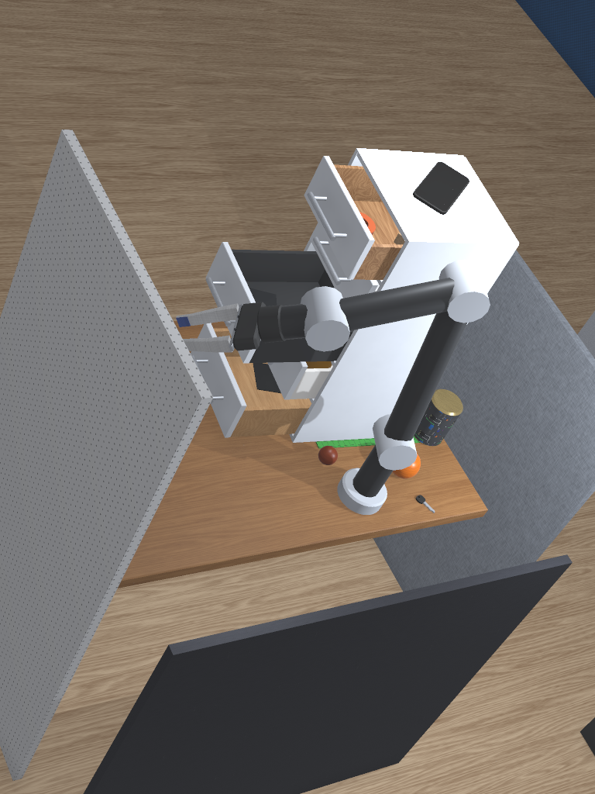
viewer distance to point [482, 231] = 2.6 meters
viewer distance to the phone at [441, 188] = 2.6 meters
viewer distance to the can at [438, 417] = 2.9 meters
viewer distance to the ball at [328, 455] = 2.8 meters
viewer distance to point [92, 129] = 4.5 meters
viewer distance to point [336, 409] = 2.8 meters
